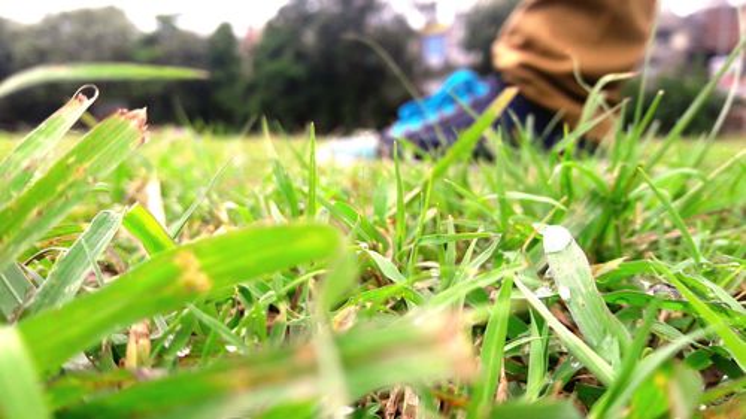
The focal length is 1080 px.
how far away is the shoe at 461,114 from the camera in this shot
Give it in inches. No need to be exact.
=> 57in
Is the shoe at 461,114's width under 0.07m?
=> no
